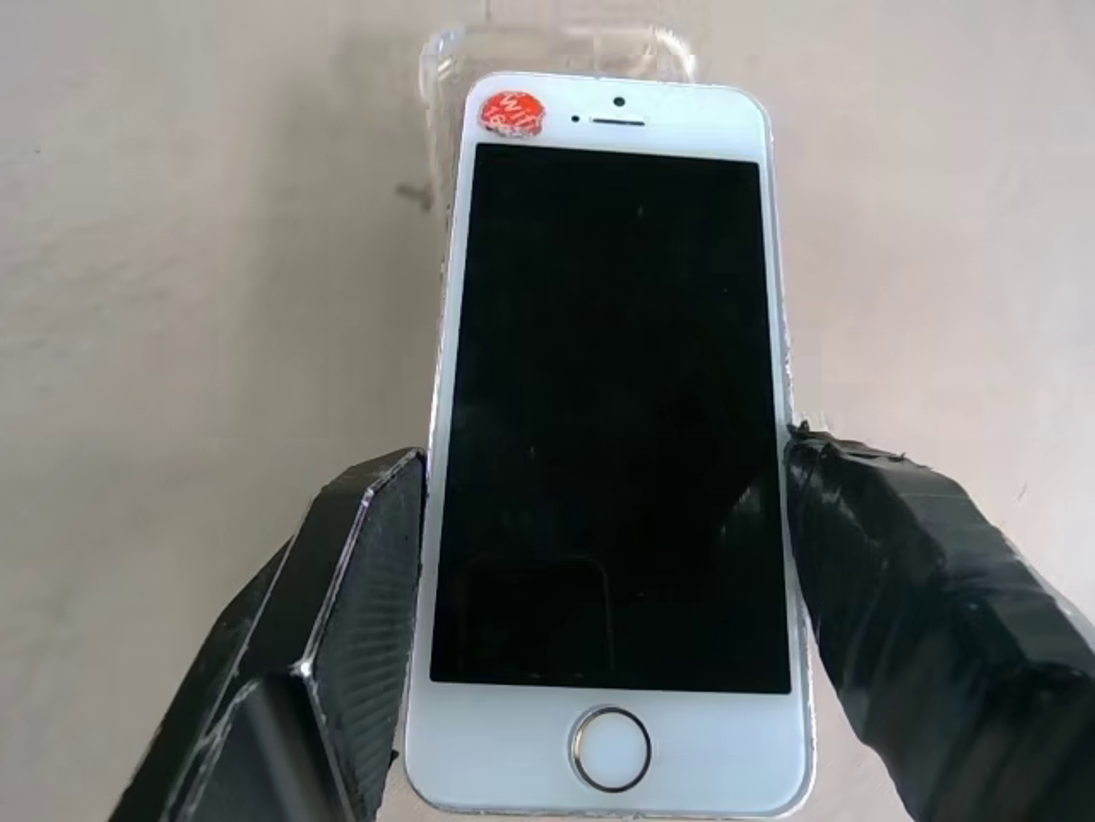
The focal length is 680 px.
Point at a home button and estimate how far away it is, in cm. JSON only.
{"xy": [609, 747], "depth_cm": 8.8}
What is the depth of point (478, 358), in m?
0.103
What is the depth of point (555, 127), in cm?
11.6
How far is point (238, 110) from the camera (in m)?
0.143
